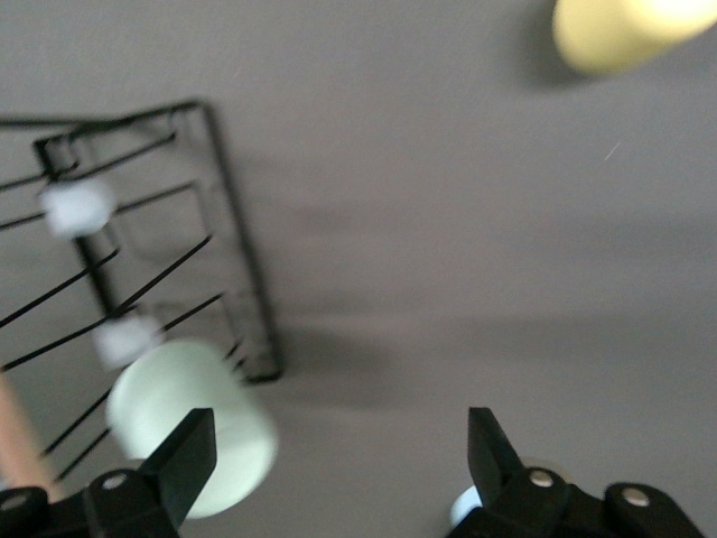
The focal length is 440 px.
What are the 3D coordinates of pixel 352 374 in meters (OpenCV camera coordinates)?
(-0.008, 0.088, 0.367)

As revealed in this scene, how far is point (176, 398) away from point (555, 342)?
0.28 m

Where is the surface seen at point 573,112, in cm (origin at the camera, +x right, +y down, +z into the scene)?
(14.7, -10.9, 29.8)

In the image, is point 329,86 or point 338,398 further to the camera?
point 338,398

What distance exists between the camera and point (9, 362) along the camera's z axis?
37.7 cm

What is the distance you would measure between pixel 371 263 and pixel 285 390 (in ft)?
0.45

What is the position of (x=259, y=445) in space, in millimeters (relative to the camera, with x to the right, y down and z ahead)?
(-52, 89, 219)

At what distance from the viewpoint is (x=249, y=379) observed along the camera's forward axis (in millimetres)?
372

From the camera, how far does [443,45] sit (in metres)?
0.29

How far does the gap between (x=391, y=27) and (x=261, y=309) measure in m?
0.23

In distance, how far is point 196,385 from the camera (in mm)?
229

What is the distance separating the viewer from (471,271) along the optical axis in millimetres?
335

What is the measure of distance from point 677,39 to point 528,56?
0.09 metres

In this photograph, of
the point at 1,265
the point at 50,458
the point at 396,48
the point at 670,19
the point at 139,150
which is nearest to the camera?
the point at 670,19

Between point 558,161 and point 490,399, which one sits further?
point 490,399

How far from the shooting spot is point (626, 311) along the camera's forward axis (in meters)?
0.34

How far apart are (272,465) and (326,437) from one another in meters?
0.06

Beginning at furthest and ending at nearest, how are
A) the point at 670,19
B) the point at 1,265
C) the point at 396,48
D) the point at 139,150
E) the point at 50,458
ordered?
the point at 50,458 > the point at 1,265 > the point at 139,150 > the point at 396,48 > the point at 670,19

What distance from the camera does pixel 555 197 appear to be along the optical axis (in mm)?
316

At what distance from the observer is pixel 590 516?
0.323ft

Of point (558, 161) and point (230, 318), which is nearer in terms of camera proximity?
point (558, 161)

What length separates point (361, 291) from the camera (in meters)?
0.34

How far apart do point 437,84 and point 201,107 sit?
0.17 meters
